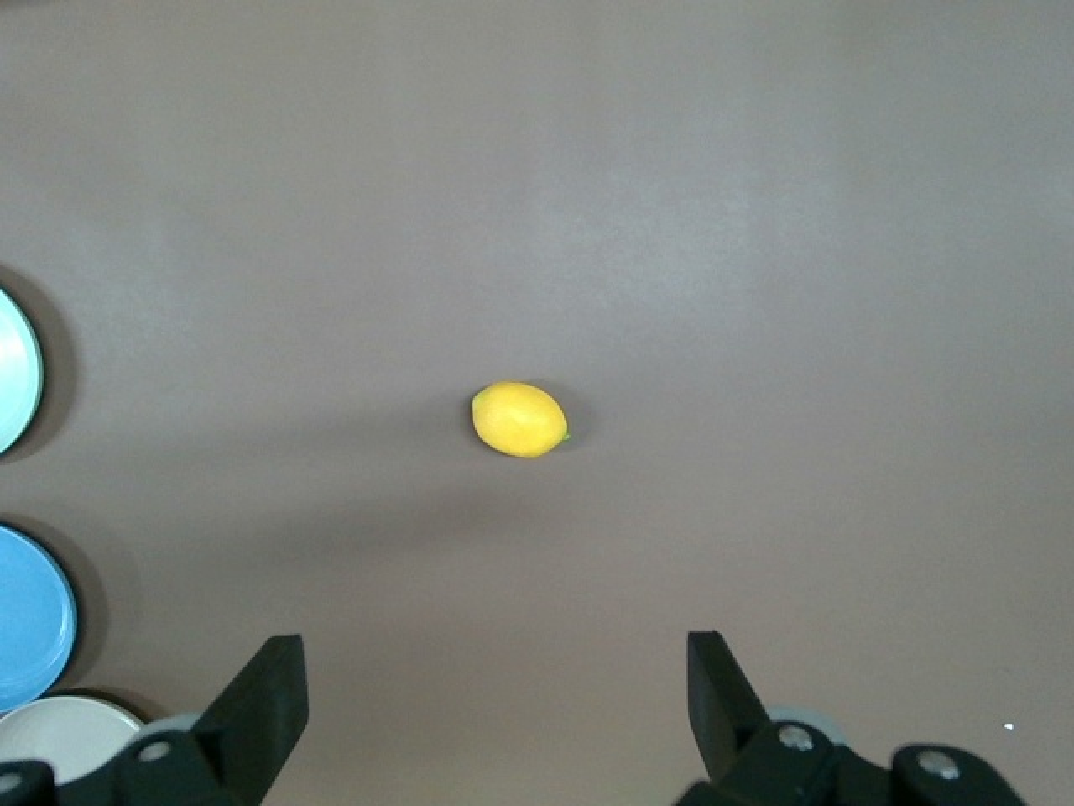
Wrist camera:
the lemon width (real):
80 mm
